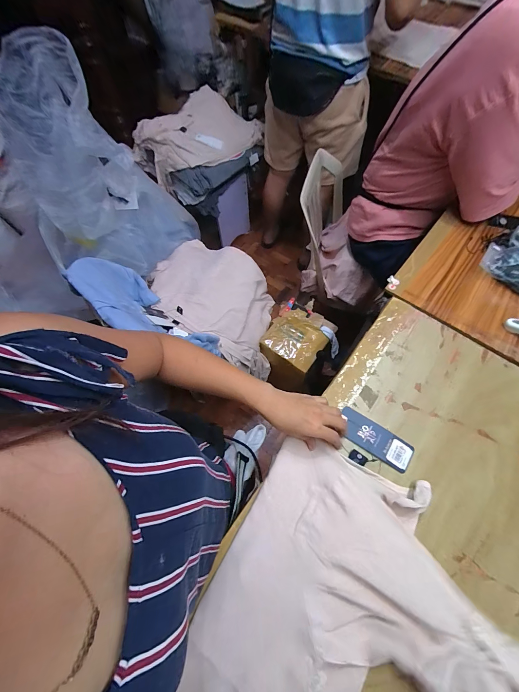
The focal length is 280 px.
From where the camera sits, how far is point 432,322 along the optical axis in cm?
52.6

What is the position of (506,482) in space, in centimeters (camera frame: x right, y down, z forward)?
(36.2, 20.1, 41.4)

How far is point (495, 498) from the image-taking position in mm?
408

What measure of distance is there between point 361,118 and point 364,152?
152mm

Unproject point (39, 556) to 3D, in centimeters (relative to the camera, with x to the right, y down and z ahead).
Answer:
(-11.9, 11.4, 15.2)

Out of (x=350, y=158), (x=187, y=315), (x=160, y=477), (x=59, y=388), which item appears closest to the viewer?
(x=59, y=388)

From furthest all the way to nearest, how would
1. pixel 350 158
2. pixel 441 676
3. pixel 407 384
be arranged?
pixel 350 158
pixel 407 384
pixel 441 676

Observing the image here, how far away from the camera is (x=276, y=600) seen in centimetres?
34.6

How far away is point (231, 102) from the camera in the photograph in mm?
1661

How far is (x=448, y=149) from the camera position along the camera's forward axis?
1.900 ft

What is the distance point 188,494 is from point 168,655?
0.100 metres

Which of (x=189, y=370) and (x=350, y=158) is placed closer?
(x=189, y=370)

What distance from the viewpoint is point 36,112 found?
0.823 meters

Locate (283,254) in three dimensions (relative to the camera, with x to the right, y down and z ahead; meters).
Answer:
(0.146, -0.564, 1.746)

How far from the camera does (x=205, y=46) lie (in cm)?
189.1

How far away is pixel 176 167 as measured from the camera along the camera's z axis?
1275mm

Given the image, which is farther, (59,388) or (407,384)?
(407,384)

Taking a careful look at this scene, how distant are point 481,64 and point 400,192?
0.282 metres

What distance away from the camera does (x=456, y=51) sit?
0.491 metres

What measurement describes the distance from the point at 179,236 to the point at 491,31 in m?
0.963

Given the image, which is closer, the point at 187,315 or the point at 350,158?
the point at 187,315

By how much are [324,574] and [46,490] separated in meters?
0.344

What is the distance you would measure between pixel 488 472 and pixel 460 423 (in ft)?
0.245
